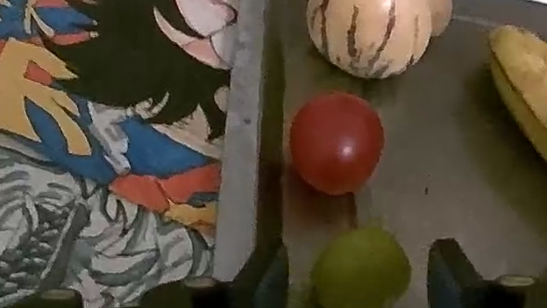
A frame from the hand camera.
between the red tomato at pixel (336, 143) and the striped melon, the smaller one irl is the red tomato.
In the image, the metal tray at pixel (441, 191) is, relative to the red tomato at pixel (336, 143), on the right.
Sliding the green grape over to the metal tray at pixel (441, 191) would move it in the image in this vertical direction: up.
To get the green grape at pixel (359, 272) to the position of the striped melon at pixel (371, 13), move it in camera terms 0.2 inches to the right, 3.0 inches up and 2.8 inches forward.
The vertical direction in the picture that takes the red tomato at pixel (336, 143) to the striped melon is up.
